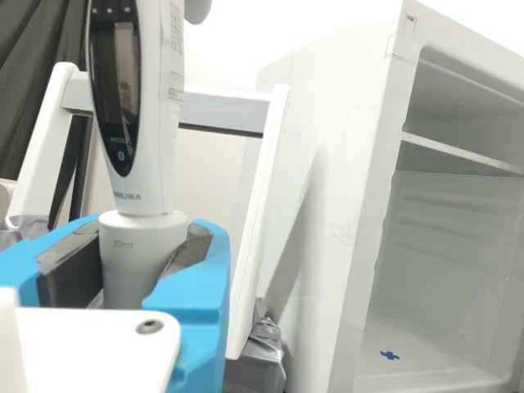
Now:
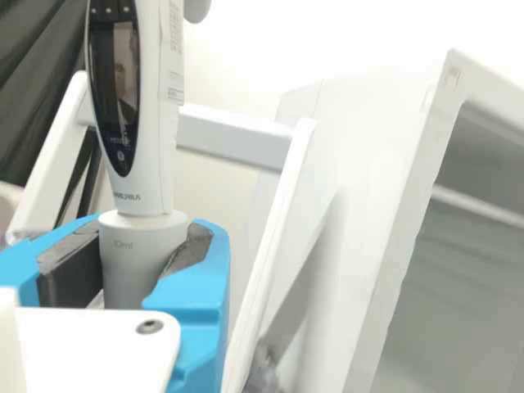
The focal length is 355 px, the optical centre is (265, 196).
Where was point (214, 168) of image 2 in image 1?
[201, 162]
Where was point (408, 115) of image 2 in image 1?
[373, 67]
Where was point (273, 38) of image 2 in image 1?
[244, 28]
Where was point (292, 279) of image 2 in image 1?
[285, 242]
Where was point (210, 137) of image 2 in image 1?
[191, 111]
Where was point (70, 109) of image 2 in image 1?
[53, 98]
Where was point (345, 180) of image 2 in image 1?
[324, 139]
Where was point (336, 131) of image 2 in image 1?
[311, 96]
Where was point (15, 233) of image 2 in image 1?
[12, 218]
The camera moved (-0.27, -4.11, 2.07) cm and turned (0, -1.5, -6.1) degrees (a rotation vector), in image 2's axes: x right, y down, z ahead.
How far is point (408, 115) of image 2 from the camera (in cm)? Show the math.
In image 1: (373, 67)
Lens distortion: small
With the camera's turn undone = (373, 67) rotated by (0, 1.5, 6.1) degrees = (396, 79)
Parallax in y = 79 - 115 = -36 px
Pixels from centre = 79 - 196 = -117 px
Depth = (focal length * move down - pixels from centre * move ahead) / parallax = (355 * (-4.11) - (-117) * 2.07) / (-36) = (-1459.05 - (-242.19)) / (-36) = -1216.86 / (-36) = 33.8 cm
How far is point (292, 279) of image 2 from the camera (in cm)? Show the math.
In image 1: (285, 242)
Lens distortion: small
With the camera's turn undone = (285, 242) rotated by (0, 1.5, 6.1) degrees = (289, 244)
Parallax in y = 244 - 279 = -35 px
Pixels from centre = 244 - 196 = 48 px
Depth = (focal length * move down - pixels from centre * move ahead) / parallax = (355 * (-4.11) - 48 * 2.07) / (-35) = (-1459.05 - 99.36) / (-35) = -1558.41 / (-35) = 44.5 cm
